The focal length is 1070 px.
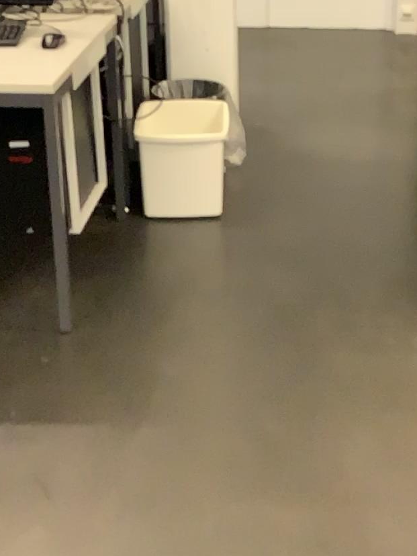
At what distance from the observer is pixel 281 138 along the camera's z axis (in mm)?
4480

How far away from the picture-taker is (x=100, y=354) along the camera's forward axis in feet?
9.73

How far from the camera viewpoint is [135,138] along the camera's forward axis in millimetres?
3607

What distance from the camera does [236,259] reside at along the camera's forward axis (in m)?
3.47

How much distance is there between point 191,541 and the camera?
7.54 ft

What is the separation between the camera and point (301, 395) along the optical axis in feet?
9.06

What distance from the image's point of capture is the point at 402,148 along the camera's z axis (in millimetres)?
4303

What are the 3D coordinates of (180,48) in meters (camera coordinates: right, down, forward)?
(-0.11, -0.92, 4.23)

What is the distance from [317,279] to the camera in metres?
3.32

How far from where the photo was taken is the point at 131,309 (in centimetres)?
319
